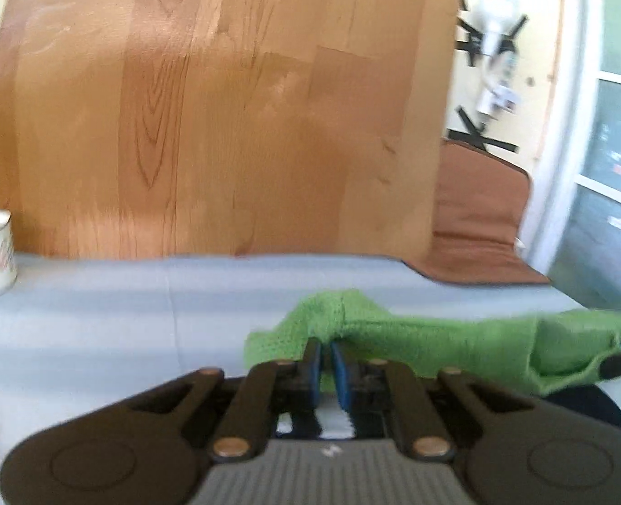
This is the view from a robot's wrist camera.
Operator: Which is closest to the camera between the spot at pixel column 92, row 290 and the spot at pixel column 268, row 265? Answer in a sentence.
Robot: Looking at the spot at pixel column 92, row 290 and the spot at pixel column 268, row 265, what sits nearer the lens is the spot at pixel column 92, row 290.
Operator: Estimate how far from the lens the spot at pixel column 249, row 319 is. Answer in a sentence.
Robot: Seen from the camera, the spot at pixel column 249, row 319 lies at a depth of 378 millimeters.
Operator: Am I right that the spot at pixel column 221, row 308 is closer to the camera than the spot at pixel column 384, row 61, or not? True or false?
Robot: true
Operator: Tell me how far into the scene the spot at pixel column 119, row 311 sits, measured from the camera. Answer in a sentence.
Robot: Relative to the camera, the spot at pixel column 119, row 311 sits at a depth of 342 millimeters.
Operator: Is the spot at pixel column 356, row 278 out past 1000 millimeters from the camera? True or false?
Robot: false
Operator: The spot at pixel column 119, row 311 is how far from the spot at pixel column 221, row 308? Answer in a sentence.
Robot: The spot at pixel column 221, row 308 and the spot at pixel column 119, row 311 sit about 125 millimeters from each other.
